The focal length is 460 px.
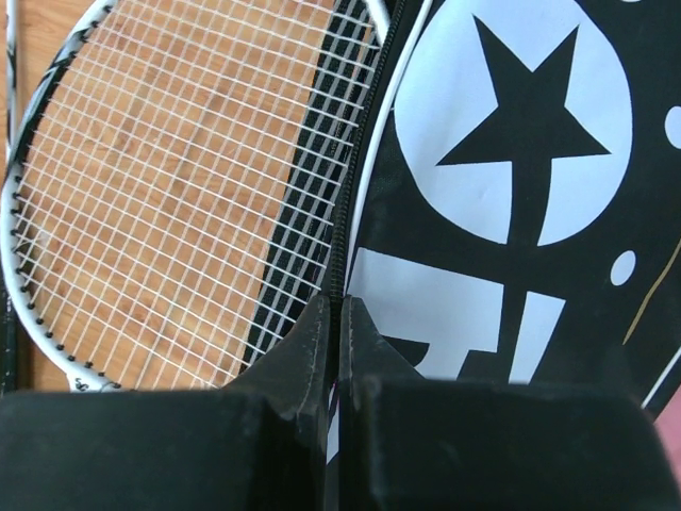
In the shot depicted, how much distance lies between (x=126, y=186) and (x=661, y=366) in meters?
0.365

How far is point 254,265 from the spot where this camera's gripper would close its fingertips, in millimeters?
180

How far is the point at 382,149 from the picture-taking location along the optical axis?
0.158 m

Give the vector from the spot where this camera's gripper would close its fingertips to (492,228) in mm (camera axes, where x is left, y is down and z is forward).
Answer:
(-68, -28, 34)

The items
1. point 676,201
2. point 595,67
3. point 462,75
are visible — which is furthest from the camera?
point 676,201

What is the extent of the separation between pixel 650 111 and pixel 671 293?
90 millimetres

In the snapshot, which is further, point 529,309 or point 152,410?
point 529,309

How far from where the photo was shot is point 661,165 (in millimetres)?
206

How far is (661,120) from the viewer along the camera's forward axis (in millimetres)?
201

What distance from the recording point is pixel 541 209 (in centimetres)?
18.9

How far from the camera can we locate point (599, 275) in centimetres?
20.7

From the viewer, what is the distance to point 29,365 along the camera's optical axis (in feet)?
1.134

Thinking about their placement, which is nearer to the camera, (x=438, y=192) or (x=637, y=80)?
(x=438, y=192)

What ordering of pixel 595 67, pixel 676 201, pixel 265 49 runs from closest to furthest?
pixel 595 67, pixel 676 201, pixel 265 49

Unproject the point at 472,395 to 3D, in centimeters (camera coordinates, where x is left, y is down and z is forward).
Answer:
(-1.0, 1.0, 3.4)

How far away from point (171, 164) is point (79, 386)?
0.180 m

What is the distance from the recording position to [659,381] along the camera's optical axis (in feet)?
0.766

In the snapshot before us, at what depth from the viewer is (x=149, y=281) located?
1.106 feet

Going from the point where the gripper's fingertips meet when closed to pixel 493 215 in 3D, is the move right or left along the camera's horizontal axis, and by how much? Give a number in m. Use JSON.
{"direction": "right", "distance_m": 0.068}

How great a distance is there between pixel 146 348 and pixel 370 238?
0.240 m

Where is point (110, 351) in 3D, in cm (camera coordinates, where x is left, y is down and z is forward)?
(17.2, 7.2, 33.8)

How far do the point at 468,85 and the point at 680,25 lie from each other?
11.2cm

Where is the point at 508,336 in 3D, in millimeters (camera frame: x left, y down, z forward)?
(-72, 35, 198)

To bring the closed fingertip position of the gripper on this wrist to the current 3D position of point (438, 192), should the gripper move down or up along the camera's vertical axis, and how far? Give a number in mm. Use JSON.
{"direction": "up", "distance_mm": 41}

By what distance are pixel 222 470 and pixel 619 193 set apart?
219mm

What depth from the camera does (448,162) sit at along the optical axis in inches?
6.62

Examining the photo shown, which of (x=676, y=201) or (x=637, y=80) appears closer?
(x=637, y=80)
